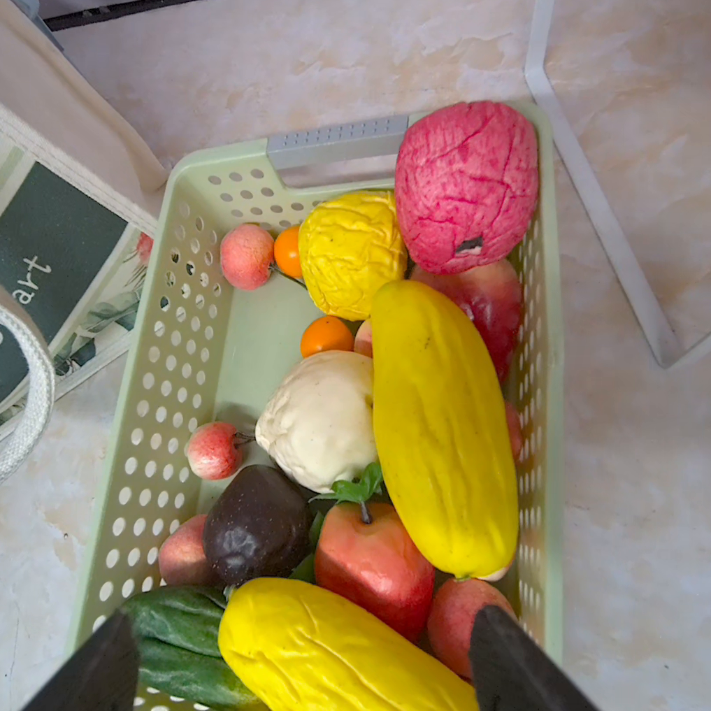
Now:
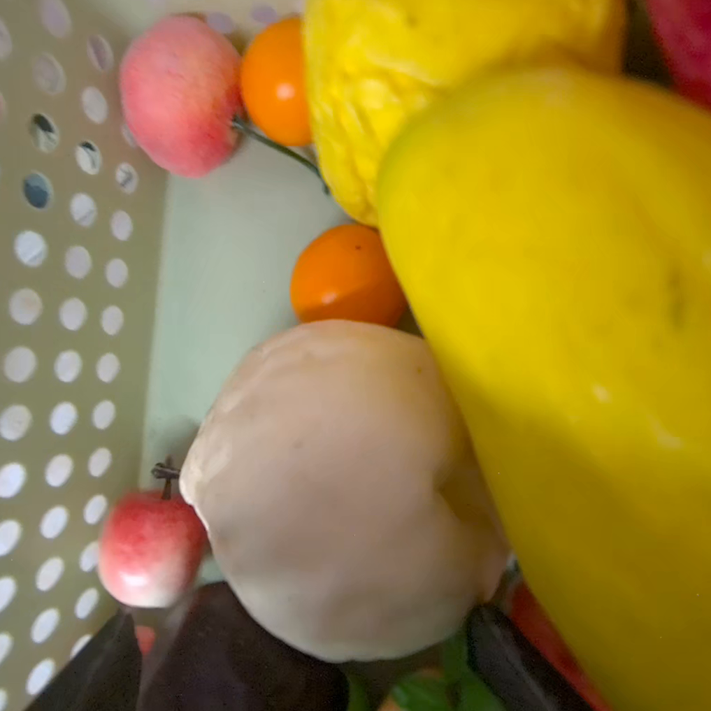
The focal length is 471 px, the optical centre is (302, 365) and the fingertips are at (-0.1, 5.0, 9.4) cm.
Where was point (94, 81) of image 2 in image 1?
[209, 248]
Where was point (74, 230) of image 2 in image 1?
[195, 309]
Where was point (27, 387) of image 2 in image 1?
[172, 373]
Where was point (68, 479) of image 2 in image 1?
[180, 426]
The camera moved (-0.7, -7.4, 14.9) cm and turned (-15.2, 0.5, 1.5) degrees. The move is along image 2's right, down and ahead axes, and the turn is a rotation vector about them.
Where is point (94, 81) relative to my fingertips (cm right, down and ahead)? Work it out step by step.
Match in image 1: (209, 248)
Lens distortion: small
Corrected for the turn = (209, 248) rotated by (15.2, -0.5, -1.5) degrees = (189, 105)
Disparity in x = 189 - 94 = 95 px
Pixels from centre = 189 - 302 = -113 px
Depth = (focal length · move right - pixels from centre · move ahead) / disparity = (471 · (-0.7) - (-113) · 14.9) / 95 = (-329.7 - (-1683.7)) / 95 = 1354 / 95 = 14.3 cm
Right of the camera ≈ -6.3 cm
Down from the camera ≈ -8.1 cm
From the fingertips = (right, down, depth) - fingertips = (-6.3, -8.1, 14.3) - (-0.1, 5.0, 9.4) = (-6.2, -13.1, 4.9) cm
Would the fingertips close on that exact spot? no
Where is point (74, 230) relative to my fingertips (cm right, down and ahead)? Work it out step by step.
Match in image 1: (195, 309)
Lens distortion: small
Corrected for the turn = (195, 309) rotated by (15.2, -0.5, -1.5) degrees = (180, 178)
Disparity in x = 180 - 74 = 106 px
Pixels from centre = 180 - 302 = -122 px
Depth = (focal length · move right - pixels from centre · move ahead) / disparity = (471 · (-0.7) - (-122) · 14.9) / 106 = (-329.7 - (-1817.8)) / 106 = 1488.1 / 106 = 14.0 cm
Right of the camera ≈ -6.8 cm
Down from the camera ≈ -3.8 cm
From the fingertips = (right, down, depth) - fingertips = (-6.8, -3.8, 14.0) - (-0.1, 5.0, 9.4) = (-6.7, -8.8, 4.6) cm
Would the fingertips close on that exact spot? no
